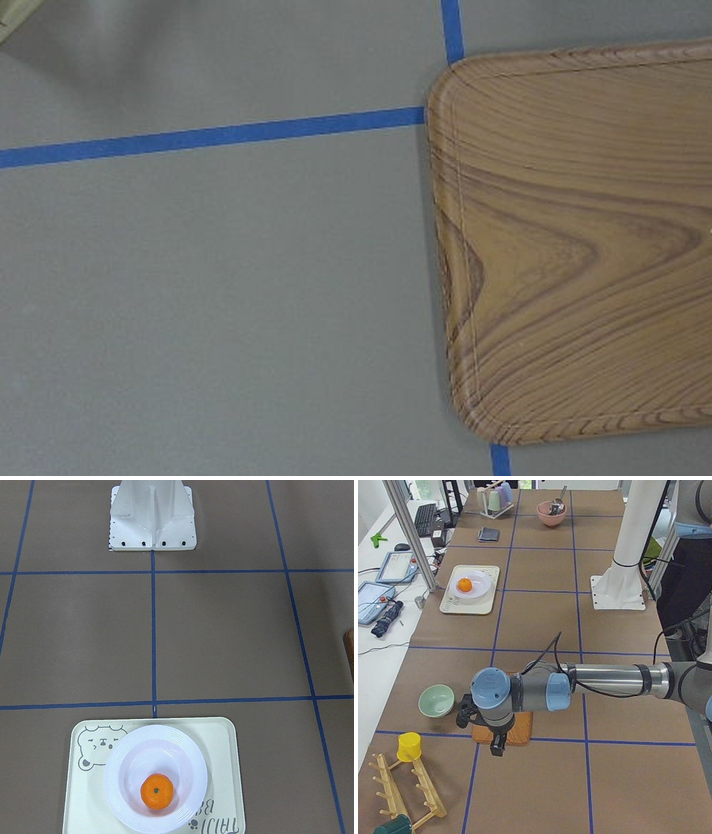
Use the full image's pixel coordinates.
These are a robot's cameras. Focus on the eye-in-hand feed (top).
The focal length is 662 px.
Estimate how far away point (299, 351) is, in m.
0.375
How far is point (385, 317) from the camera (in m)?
0.377
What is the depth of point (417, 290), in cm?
37.8
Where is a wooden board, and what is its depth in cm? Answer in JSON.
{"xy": [634, 238], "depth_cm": 37.0}
